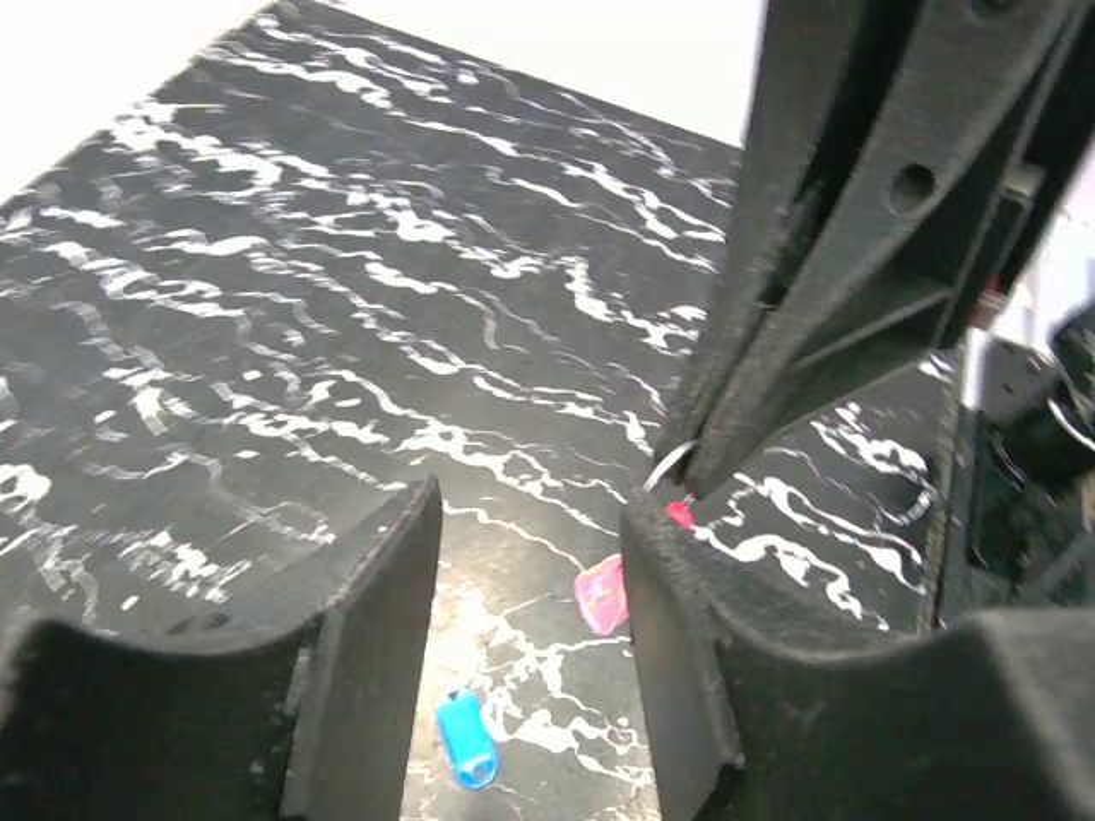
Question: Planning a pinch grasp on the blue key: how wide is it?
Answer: 2.1 centimeters

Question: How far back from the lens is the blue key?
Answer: 33.4 centimeters

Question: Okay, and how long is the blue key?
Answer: 4.6 centimeters

